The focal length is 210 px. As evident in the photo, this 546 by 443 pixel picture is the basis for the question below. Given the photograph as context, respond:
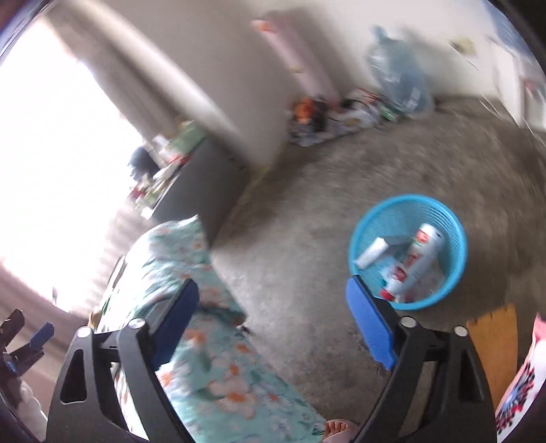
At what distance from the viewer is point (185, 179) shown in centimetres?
109.5

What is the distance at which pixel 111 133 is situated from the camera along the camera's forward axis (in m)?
1.69

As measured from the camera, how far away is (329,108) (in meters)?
1.04

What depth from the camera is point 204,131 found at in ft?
4.15

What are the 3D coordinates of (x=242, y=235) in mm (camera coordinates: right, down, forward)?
(-141, 51, 1070)

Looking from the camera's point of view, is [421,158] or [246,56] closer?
[421,158]

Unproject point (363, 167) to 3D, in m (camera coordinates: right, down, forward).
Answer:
(0.404, -0.250, 0.821)

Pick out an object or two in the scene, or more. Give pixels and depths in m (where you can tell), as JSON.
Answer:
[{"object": "bottle", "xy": [421, 250], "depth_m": 0.366}, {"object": "basket", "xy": [456, 269]}]

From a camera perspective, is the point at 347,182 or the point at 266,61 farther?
the point at 266,61

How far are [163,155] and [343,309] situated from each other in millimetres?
1328

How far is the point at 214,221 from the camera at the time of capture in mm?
1261

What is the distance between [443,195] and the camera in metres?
0.53

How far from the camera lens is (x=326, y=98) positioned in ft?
3.43

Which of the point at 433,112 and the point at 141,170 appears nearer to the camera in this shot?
the point at 433,112

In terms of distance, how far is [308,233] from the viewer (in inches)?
32.00

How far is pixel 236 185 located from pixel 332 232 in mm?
789

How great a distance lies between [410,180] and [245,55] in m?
1.24

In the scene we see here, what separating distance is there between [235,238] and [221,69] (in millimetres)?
1009
